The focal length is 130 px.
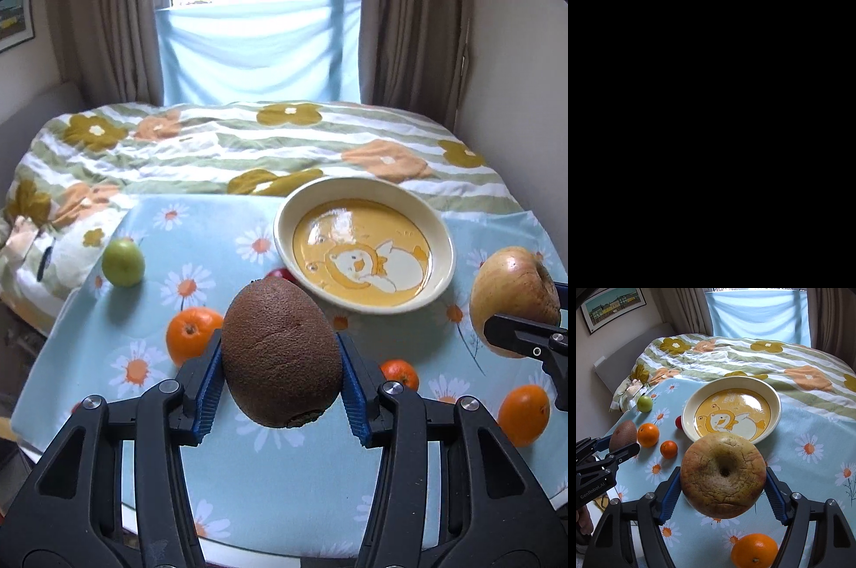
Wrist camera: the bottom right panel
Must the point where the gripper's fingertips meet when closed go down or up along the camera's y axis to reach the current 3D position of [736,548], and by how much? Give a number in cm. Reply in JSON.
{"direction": "down", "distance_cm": 10.5}

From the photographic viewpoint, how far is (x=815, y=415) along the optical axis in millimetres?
230

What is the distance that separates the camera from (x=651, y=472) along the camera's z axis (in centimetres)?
24.8

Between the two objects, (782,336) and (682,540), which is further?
(782,336)

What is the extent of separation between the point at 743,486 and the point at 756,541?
102mm

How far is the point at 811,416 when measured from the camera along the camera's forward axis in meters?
0.23

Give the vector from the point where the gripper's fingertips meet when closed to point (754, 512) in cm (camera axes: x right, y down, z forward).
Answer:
(4.9, 8.2, 3.5)

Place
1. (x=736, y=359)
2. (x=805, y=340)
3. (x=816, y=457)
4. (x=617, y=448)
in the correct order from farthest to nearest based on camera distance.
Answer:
1. (x=805, y=340)
2. (x=736, y=359)
3. (x=816, y=457)
4. (x=617, y=448)

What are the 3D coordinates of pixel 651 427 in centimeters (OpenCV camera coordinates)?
(-14.7, -0.2, 27.4)

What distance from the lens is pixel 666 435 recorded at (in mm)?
298

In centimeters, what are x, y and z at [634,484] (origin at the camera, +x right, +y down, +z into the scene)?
(-18.6, 12.4, 23.8)

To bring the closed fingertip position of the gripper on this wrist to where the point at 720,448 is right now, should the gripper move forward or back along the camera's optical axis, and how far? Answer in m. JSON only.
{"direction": "back", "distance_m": 0.033}

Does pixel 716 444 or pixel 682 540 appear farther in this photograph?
pixel 682 540

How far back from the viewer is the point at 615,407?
926 mm

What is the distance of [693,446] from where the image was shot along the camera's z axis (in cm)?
10.1

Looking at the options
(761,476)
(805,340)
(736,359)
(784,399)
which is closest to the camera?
(761,476)

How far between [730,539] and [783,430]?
212mm

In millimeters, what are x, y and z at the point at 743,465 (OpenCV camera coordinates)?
(19, 26, 89)

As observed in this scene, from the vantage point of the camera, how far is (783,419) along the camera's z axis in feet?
0.80

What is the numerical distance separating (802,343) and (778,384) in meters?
1.04

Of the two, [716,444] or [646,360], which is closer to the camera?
[716,444]

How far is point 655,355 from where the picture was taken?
1018 millimetres

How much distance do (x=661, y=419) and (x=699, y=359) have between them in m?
0.81

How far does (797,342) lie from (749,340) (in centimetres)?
59.3

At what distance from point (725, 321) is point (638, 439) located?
1.60 metres

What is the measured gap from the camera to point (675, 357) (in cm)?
104.0

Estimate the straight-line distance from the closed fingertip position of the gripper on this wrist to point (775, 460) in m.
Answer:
0.12
